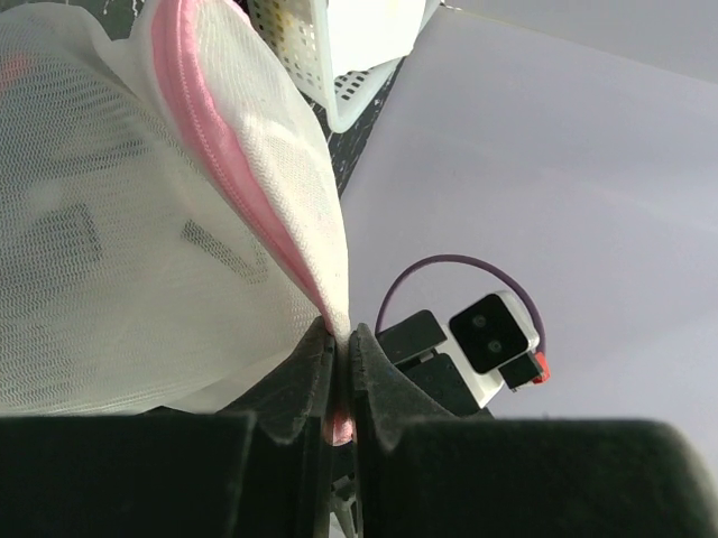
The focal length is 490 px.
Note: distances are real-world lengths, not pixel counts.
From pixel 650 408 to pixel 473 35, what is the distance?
70.5 cm

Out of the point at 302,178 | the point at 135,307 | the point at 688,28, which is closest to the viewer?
the point at 302,178

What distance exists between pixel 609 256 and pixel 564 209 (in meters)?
0.103

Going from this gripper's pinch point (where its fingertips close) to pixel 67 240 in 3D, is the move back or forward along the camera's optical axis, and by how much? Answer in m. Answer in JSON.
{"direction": "forward", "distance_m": 0.028}

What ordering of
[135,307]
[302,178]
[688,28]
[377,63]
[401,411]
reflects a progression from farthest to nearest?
[688,28], [377,63], [135,307], [302,178], [401,411]

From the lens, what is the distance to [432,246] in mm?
849

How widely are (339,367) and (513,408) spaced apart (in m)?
0.725

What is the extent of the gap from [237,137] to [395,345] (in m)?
0.176

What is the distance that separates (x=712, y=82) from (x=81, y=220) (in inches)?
37.65

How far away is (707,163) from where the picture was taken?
2.525 feet

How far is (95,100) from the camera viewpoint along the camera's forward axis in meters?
0.180

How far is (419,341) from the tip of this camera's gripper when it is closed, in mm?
134

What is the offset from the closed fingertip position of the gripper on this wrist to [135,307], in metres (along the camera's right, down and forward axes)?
(-0.078, -0.005, 0.029)

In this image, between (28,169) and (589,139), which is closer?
(28,169)

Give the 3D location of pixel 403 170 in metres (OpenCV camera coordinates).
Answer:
(0.081, -0.178, 0.887)

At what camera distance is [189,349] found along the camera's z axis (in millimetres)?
178

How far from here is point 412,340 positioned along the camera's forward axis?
0.274 m

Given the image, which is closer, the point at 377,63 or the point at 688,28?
the point at 377,63

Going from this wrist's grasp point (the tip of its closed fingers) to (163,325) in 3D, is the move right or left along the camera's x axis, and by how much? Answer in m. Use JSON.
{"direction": "left", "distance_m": 0.067}

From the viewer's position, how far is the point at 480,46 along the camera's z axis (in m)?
0.897

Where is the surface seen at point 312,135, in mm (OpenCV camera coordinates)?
(-15, -44, 159)

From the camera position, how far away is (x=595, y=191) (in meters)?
0.803

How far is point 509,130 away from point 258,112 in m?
0.809

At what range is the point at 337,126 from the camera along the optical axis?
0.447 m

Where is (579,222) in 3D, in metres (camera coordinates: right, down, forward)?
(0.361, -0.076, 0.800)

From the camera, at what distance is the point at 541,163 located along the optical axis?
0.832 meters

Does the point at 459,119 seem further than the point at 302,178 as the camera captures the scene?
Yes
